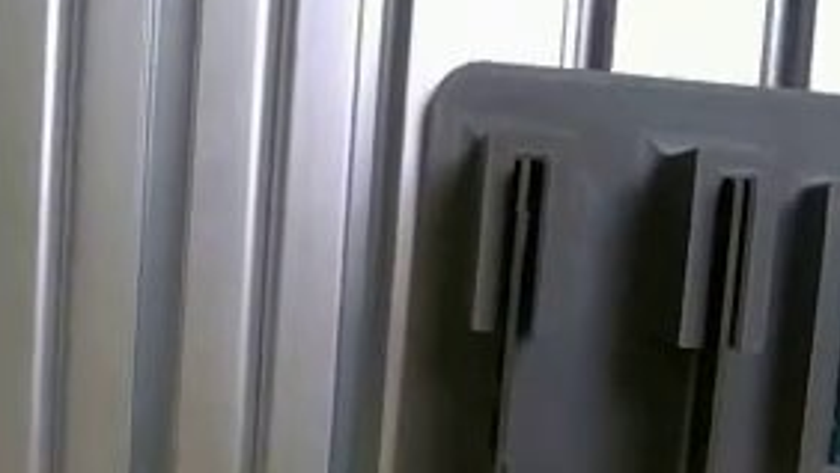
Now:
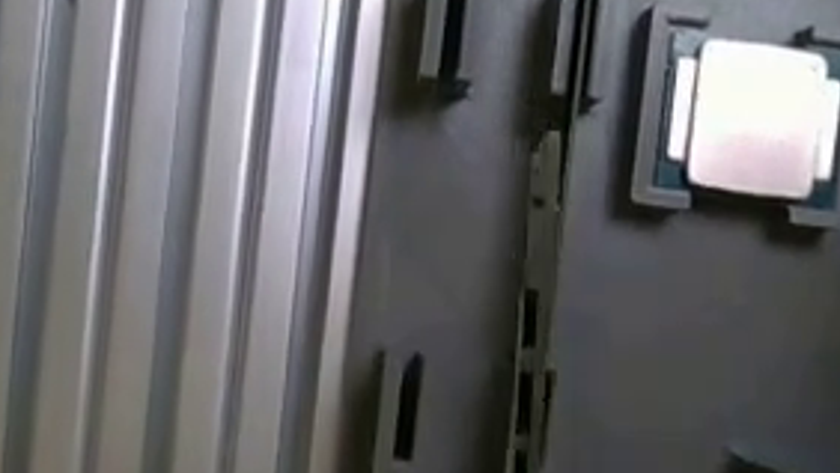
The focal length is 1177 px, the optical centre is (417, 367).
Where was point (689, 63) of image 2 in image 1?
out of view
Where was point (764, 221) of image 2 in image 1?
out of view
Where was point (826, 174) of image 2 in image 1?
out of view
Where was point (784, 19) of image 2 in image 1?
out of view
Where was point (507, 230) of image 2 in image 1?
out of view
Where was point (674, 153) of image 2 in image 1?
out of view
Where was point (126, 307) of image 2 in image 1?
out of view
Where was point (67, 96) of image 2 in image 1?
out of view
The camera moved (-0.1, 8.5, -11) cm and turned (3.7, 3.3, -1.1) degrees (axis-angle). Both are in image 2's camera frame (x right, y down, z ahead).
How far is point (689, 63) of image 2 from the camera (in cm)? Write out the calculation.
Match in image 1: out of view, so can't triangulate
Depth by eye ≈ 33.1 cm
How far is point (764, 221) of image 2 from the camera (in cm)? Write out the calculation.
Match in image 1: out of view, so can't triangulate
Depth by eye ≈ 34.8 cm
